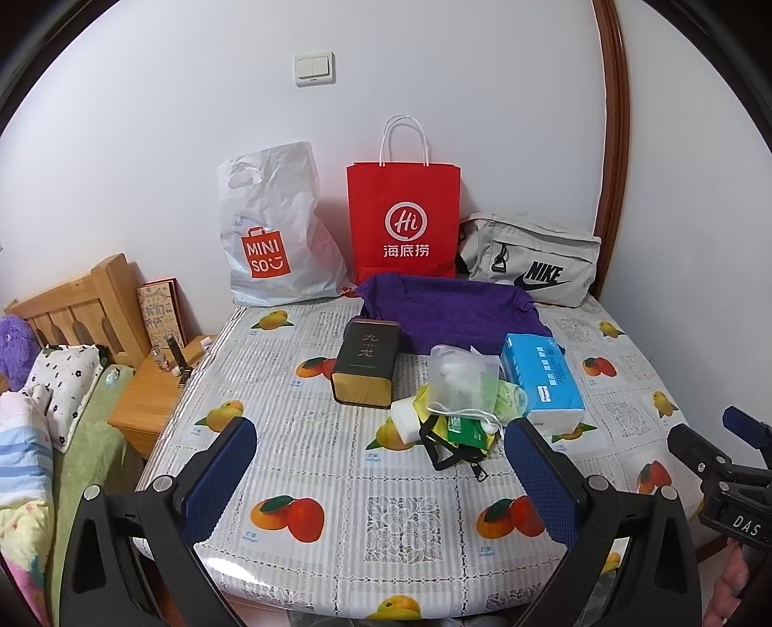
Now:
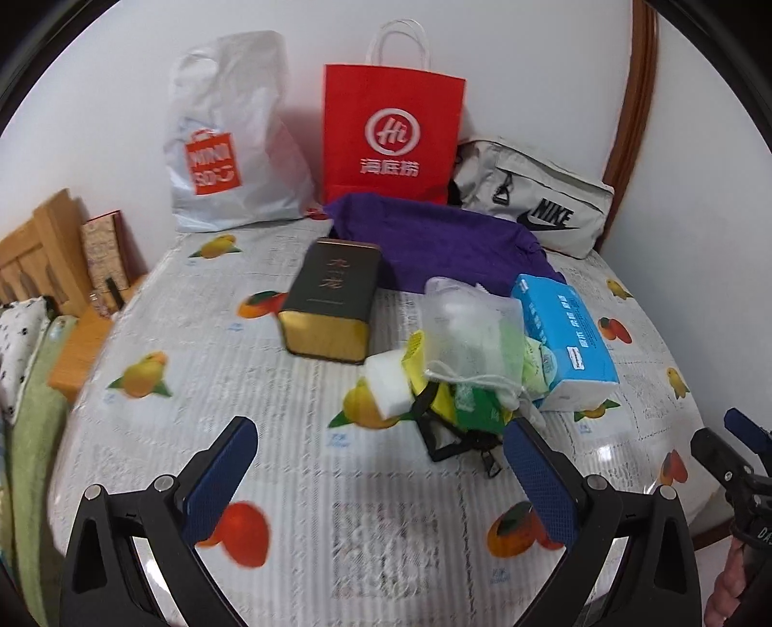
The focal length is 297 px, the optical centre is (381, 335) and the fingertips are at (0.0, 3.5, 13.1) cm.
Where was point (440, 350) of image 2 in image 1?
[438, 394]
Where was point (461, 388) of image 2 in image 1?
[452, 418]
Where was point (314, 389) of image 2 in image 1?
[356, 425]
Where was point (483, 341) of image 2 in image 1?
[469, 387]
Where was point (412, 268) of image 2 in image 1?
[424, 337]
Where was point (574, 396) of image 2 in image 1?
[546, 423]
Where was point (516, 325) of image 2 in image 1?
[494, 375]
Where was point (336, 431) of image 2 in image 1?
[371, 452]
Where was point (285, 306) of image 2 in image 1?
[334, 370]
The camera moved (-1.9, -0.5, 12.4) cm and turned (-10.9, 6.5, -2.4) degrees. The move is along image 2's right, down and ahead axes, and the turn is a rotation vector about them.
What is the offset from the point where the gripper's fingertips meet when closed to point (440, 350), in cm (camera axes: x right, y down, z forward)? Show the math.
Match in image 1: (438, 394)
Lens distortion: small
With the camera's turn undone = (438, 394) rotated by (10.9, -6.5, 2.4) degrees = (402, 338)
Shift in x = 402 − 440 = -38 px
Pixels from centre = 402 − 381 = 21 px
Depth = (focal length × move right − pixels from centre × move ahead) ÷ shift = (297 × (-1.9) − 21 × 12.4) ÷ (-38) = (-564.3 − 260.4) ÷ (-38) = -824.7 ÷ (-38) = 21.7 cm
Right of the camera = (x − centre x) × depth ÷ focal length = (440 − 381) × 21.7 ÷ 297 = 4.3 cm
Down from the camera = (y − centre y) × depth ÷ focal length = (350 − 335) × 21.7 ÷ 297 = 1.1 cm
Offset = (right, down, depth) − fingertips = (4.3, 1.1, 21.7) − (0.0, 3.5, 13.1) = (4.3, -2.4, 8.6) cm
Between the fingers? no
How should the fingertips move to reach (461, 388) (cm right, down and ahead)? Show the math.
Match in image 1: (452, 418)
Lens distortion: small
With the camera's turn undone = (452, 418) rotated by (10.9, -6.5, 2.4) degrees = (413, 360)
Shift in x = 413 − 461 = -48 px
Pixels from centre = 413 − 381 = 32 px
Depth = (focal length × move right − pixels from centre × move ahead) ÷ shift = (297 × (-1.9) − 32 × 12.4) ÷ (-48) = (-564.3 − 396.8) ÷ (-48) = -961.1 ÷ (-48) = 20.0 cm
Right of the camera ≈ 5.6 cm
Down from the camera ≈ 3.7 cm
Offset = (right, down, depth) − fingertips = (5.6, 3.7, 20.0) − (0.0, 3.5, 13.1) = (5.6, 0.2, 6.9) cm
Between the fingers? no
